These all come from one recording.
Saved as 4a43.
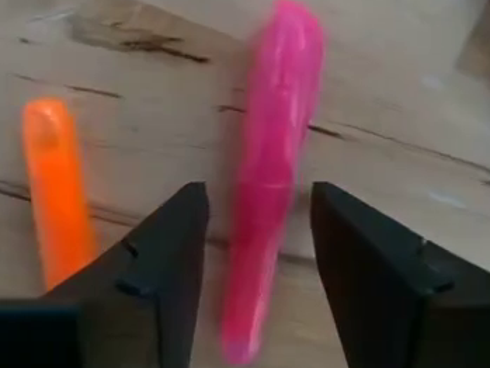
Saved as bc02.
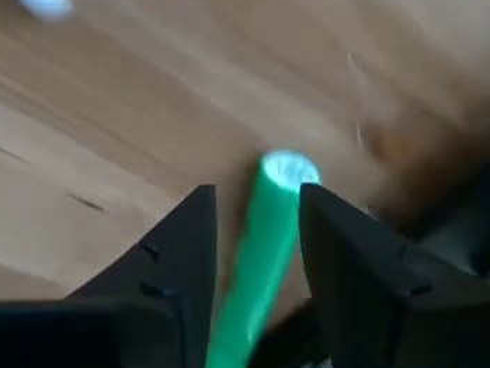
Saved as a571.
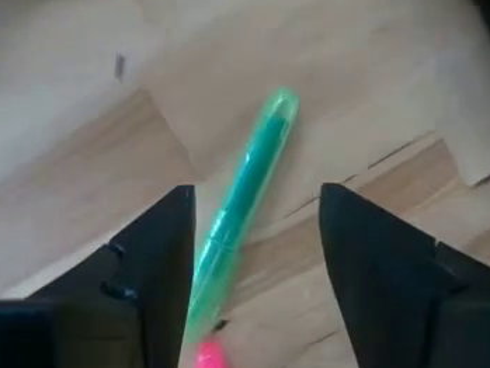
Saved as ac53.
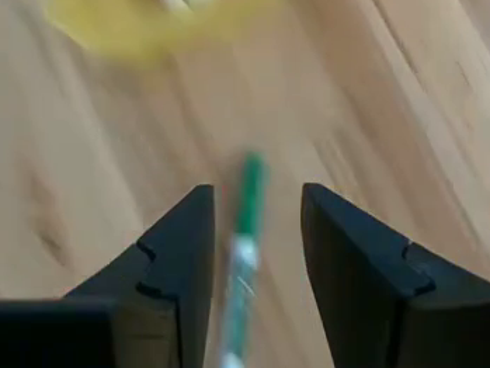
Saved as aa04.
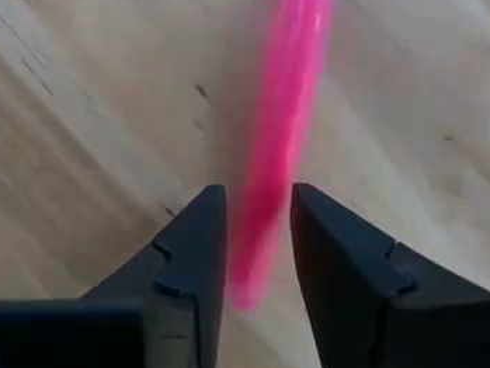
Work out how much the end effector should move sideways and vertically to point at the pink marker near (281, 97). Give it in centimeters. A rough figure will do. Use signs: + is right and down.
[+1, -2]
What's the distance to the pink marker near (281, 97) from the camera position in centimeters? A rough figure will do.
11
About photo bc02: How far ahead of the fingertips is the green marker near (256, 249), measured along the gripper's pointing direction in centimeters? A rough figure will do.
4
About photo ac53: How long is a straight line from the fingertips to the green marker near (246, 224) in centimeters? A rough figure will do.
14
